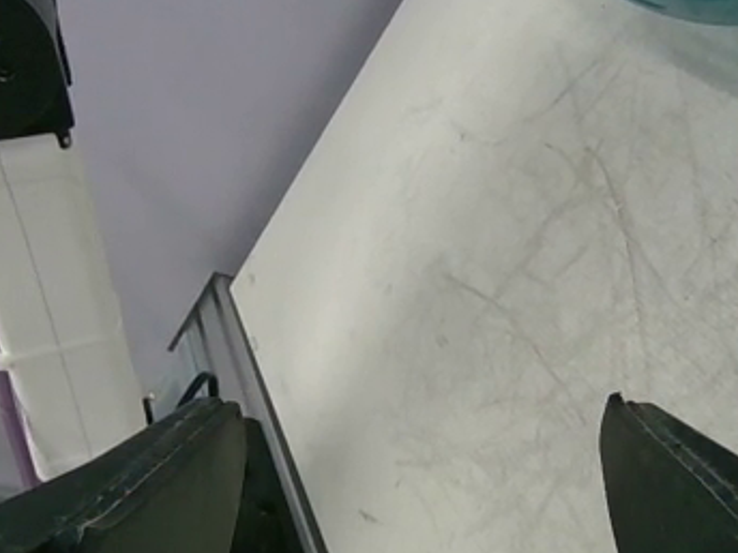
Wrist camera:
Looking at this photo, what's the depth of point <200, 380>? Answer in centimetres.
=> 68.3 centimetres
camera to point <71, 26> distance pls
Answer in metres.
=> 0.636 metres
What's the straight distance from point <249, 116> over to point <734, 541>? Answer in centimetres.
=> 66.3 centimetres
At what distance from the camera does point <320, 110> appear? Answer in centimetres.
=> 72.9 centimetres
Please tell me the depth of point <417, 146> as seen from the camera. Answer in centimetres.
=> 57.3 centimetres
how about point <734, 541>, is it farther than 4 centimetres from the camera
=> yes
